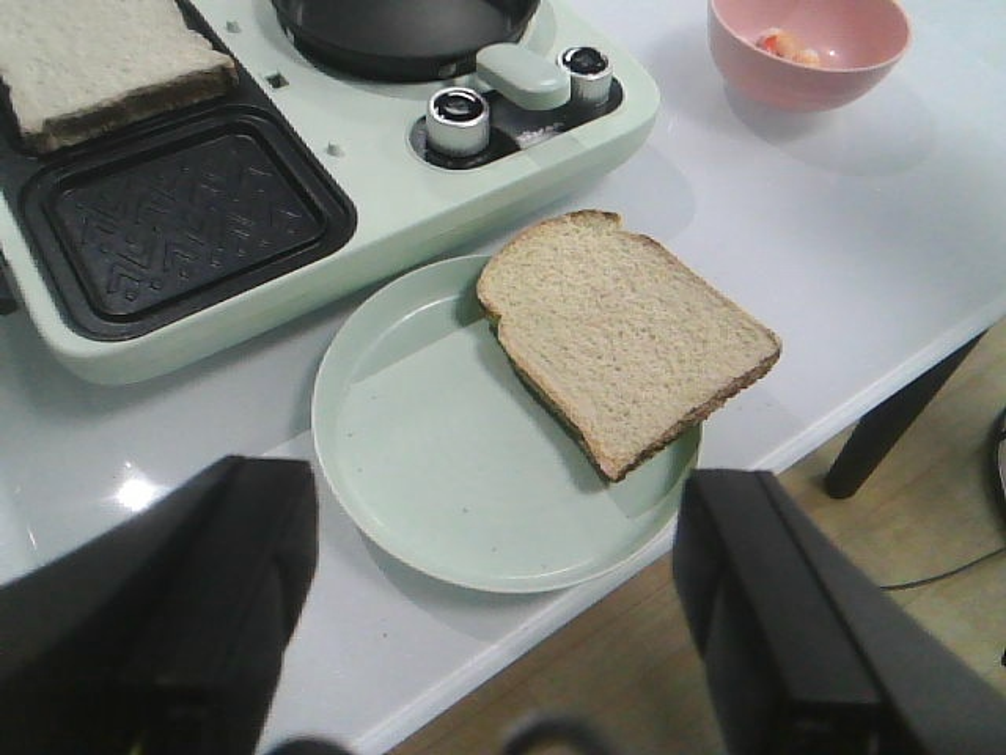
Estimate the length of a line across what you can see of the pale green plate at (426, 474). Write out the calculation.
Real span ≈ 17.9 cm
Edges: (343, 329), (637, 564)
Apparent span = sqrt((637 - 343)^2 + (564 - 329)^2) = 376 px
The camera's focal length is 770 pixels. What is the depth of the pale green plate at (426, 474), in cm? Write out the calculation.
Distance = focal length * real span / apparent span = 770 * 17.9 / 376 = 36.7 cm
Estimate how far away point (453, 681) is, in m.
0.314
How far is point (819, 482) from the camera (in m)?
1.290
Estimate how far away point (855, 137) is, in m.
0.538
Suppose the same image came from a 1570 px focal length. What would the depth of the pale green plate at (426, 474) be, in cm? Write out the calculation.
Distance = focal length * real span / apparent span = 1570 * 17.9 / 376 = 74.7 cm
